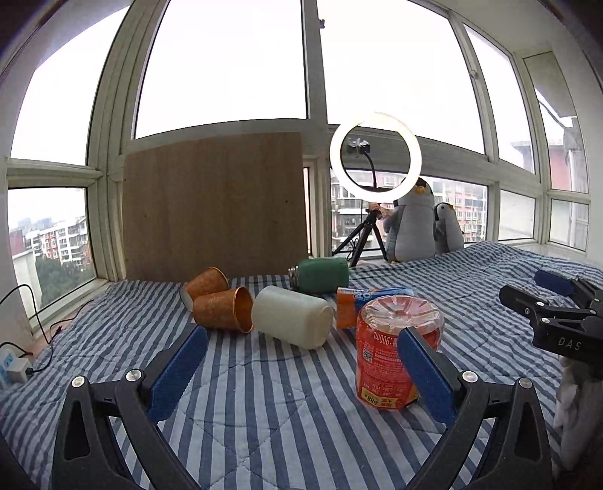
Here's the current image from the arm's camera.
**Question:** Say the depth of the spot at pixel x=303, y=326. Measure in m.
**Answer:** ~0.279 meters

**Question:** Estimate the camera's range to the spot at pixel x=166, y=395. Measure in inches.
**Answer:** ~2.5 inches

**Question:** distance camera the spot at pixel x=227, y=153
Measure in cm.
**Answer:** ~56.9 centimeters

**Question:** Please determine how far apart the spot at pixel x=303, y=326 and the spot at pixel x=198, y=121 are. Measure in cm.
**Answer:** ~68.3 centimeters

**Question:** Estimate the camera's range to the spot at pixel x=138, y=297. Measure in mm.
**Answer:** ~456 millimeters

